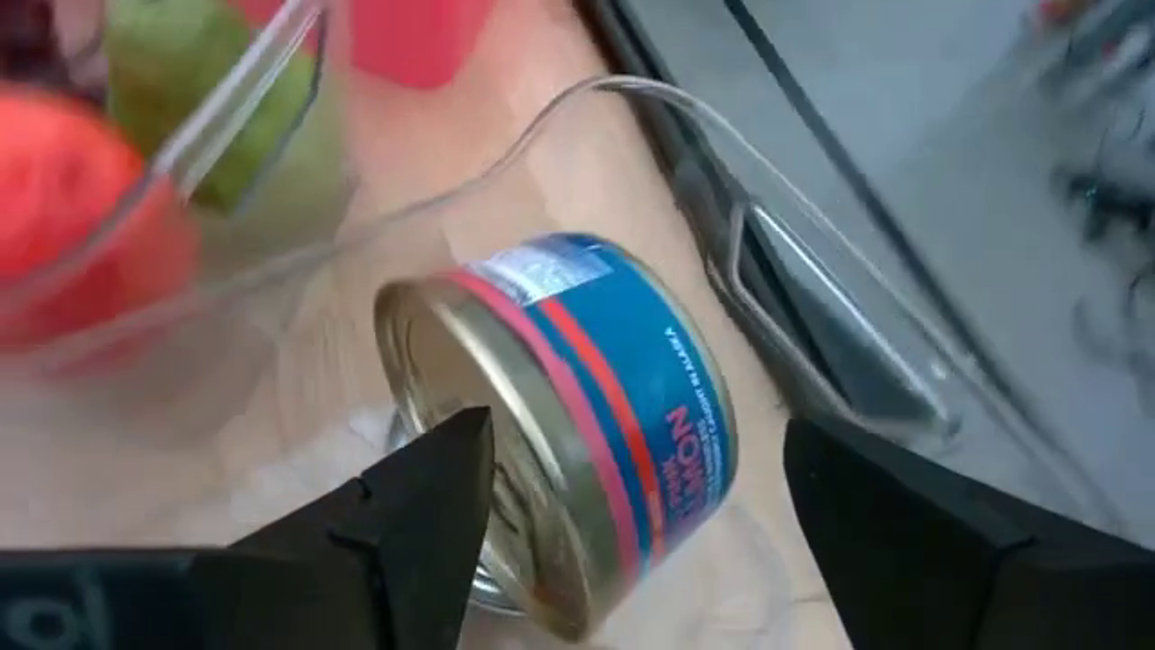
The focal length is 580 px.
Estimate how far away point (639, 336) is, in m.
0.107
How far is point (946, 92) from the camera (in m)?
1.717
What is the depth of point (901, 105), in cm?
164.4
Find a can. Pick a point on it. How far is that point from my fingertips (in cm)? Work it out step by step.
Where the fingertips would meet: at (636, 426), depth ~ 10.9 cm
Can: at (547, 334), depth ~ 10.0 cm
Ahead = object depth - fingertip depth = 10.0 - 10.9 = -0.9 cm
Right of the fingertips ~ -1.6 cm
Down from the fingertips ~ -1.7 cm
Straight-line distance = sqrt(ahead**2 + right**2 + down**2) = sqrt((-0.9)**2 + (-1.6)**2 + (-1.7)**2) = 2.5 cm
